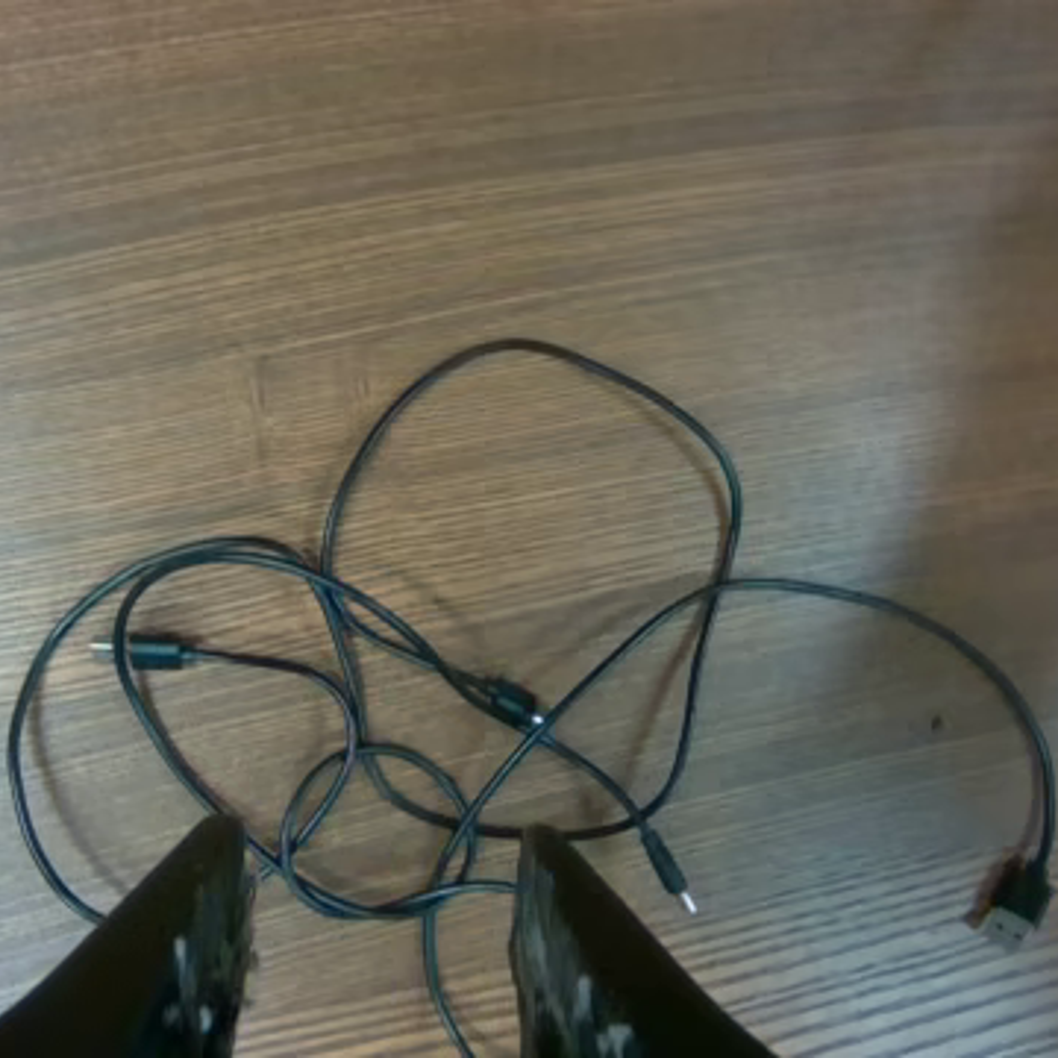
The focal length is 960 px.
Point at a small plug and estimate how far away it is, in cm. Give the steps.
Location: (1015, 909)
Endpoints: (999, 940), (1037, 864)
Size in the image = √((1037 - 999)² + (940 - 864)²) = 85 px
Real size ≈ 3.2 cm
Distance from the camera = focal length · real size / size in the image = 960 · 3.2 / 85 = 36.1 cm
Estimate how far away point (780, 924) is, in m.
0.347
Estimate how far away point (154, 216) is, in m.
0.318
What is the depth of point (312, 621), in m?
0.323
